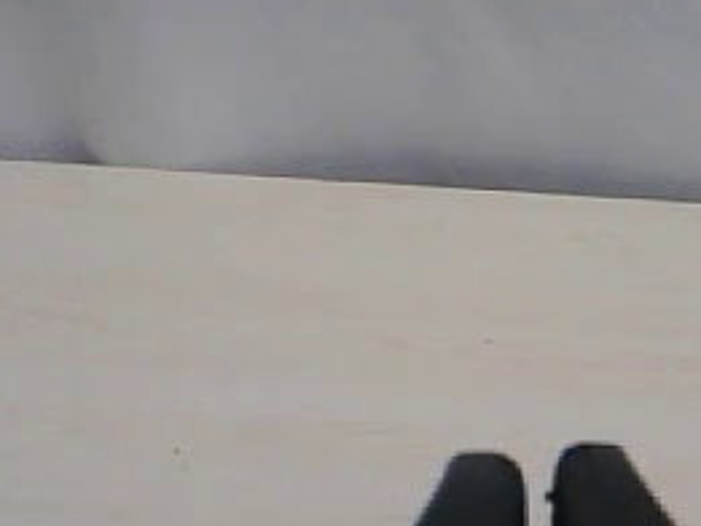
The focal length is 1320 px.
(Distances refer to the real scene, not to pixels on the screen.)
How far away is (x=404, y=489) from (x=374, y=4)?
27.4 centimetres

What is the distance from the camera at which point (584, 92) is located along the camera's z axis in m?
0.66

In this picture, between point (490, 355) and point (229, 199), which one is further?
point (229, 199)

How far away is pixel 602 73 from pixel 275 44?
0.17 m

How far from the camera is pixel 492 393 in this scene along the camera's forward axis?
1.739ft

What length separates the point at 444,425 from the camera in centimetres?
51.3

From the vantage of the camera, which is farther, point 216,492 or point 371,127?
point 371,127

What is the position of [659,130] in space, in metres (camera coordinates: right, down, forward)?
(0.159, -0.068, 0.667)

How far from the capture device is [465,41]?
2.156ft

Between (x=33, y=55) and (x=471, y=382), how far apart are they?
12.04 inches

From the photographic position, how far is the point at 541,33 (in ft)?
2.13

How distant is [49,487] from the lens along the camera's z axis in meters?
0.49

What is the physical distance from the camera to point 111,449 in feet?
1.66

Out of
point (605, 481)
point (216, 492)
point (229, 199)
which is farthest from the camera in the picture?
point (229, 199)

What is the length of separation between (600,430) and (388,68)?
0.806 ft

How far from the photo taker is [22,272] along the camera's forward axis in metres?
0.62

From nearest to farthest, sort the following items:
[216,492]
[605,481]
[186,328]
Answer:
[605,481], [216,492], [186,328]

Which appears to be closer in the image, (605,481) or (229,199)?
(605,481)

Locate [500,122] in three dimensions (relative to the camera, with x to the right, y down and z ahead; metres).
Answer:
(0.078, -0.073, 0.679)

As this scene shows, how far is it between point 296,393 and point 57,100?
25.8cm

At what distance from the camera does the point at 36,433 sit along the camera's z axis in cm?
51.5

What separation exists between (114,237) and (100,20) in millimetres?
114

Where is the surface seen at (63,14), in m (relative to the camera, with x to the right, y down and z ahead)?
(-0.143, -0.125, 0.682)
